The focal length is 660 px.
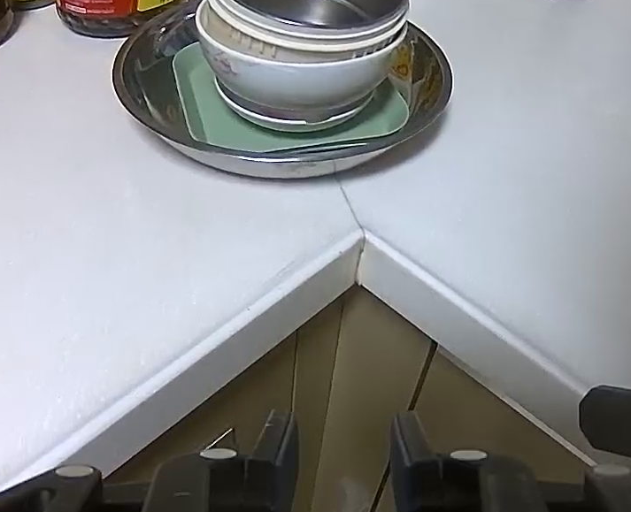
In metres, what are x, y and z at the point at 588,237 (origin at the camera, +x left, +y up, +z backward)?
(-0.162, 0.011, -0.369)

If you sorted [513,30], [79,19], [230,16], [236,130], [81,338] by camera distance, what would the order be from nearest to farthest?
1. [81,338]
2. [230,16]
3. [236,130]
4. [79,19]
5. [513,30]

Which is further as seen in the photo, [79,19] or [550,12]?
[550,12]

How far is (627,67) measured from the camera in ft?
1.732

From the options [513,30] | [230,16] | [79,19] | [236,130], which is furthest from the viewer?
[513,30]

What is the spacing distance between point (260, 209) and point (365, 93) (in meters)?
0.096

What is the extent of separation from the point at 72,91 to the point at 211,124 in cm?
11.8

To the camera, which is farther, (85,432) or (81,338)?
(81,338)

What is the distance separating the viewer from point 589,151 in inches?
16.90

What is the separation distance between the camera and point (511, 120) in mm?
446

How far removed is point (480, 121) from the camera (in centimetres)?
44.1

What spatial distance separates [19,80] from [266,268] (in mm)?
267

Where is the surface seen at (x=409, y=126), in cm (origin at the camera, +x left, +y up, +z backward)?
(-5.4, 7.6, -37.8)

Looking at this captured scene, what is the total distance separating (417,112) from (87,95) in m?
0.228

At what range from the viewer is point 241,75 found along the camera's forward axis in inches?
13.86

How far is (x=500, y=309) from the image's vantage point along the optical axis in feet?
1.070

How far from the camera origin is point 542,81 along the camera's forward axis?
0.491 metres

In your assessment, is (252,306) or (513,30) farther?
(513,30)

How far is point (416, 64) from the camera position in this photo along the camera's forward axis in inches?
17.06

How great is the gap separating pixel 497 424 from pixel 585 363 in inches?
3.21

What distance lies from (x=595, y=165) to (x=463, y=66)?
0.446 ft

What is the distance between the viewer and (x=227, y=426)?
1.342ft

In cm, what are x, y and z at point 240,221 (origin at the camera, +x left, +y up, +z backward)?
(4.1, 1.9, -35.8)
